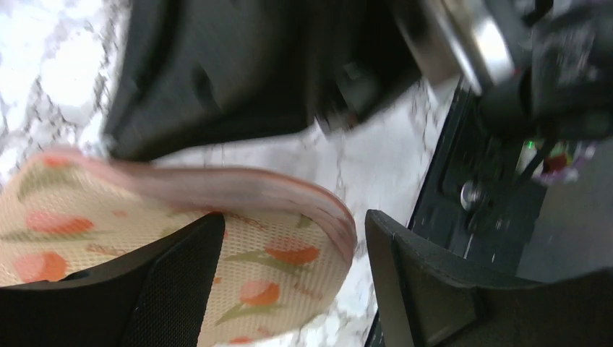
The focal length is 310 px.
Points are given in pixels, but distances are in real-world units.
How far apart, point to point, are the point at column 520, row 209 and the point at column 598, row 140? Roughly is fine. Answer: 122 millimetres.
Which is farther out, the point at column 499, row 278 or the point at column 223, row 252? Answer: The point at column 223, row 252.
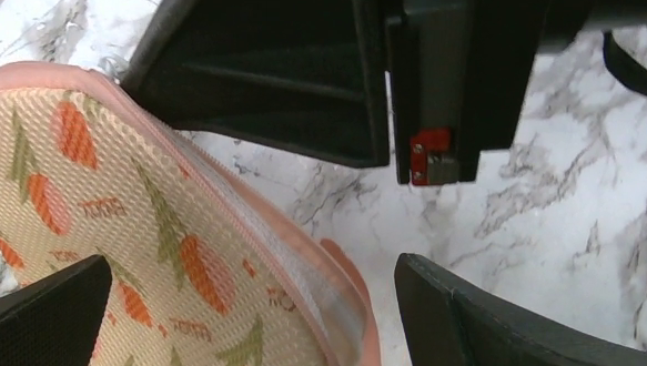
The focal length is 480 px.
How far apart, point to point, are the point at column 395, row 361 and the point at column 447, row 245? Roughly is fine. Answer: 75 millimetres.
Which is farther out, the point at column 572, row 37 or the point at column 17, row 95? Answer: The point at column 17, row 95.
